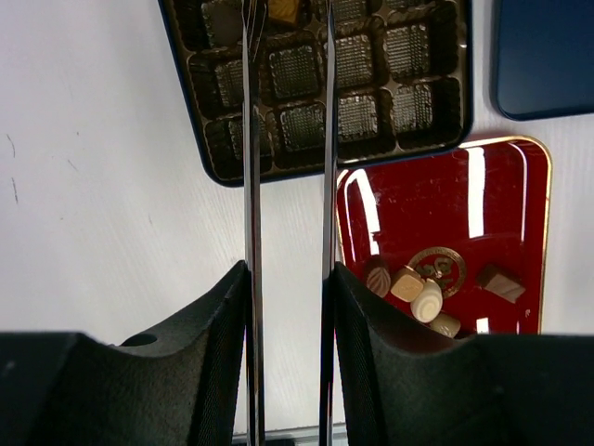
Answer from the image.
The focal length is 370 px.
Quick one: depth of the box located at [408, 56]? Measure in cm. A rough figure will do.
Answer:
27 cm
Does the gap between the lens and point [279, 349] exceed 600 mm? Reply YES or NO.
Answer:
NO
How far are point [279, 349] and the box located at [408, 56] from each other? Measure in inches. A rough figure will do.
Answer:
12 in
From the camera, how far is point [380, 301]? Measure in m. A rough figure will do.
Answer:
0.10 m
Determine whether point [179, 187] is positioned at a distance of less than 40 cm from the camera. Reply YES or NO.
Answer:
YES
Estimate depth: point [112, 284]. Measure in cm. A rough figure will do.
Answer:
36 cm
